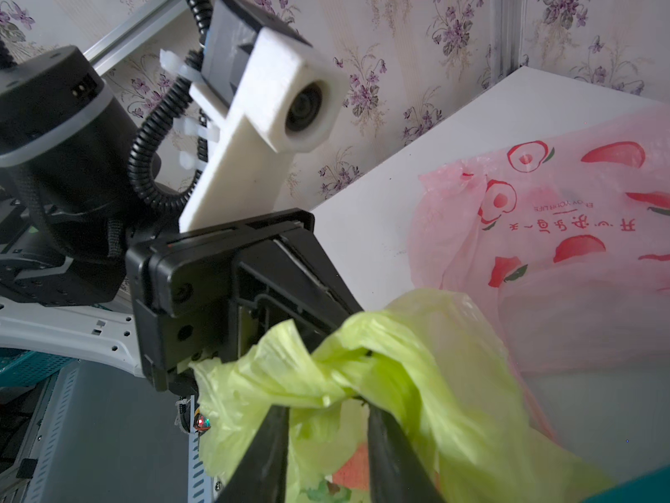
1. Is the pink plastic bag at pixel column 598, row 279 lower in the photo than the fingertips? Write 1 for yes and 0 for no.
0
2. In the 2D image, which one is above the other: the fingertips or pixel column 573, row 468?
The fingertips
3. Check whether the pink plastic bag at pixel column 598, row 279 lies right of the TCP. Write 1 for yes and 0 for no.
1
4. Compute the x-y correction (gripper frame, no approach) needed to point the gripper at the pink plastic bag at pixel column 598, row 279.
Right by 31.3 centimetres, then down by 8.5 centimetres
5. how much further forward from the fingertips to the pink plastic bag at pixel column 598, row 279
Around 21.5 centimetres
